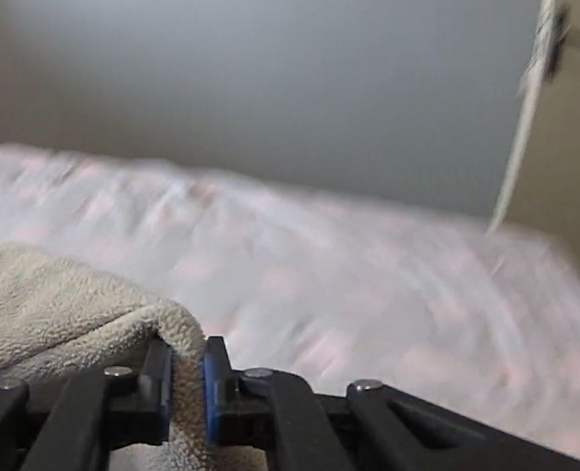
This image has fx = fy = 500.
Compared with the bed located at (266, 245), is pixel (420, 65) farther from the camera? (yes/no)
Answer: Yes
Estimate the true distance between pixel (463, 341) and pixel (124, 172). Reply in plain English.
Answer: I'd say 0.83 meters.
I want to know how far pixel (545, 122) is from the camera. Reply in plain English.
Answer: About 1.62 meters from the camera.
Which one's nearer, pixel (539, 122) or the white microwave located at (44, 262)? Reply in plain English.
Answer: This photo doesn't show any white microwave.
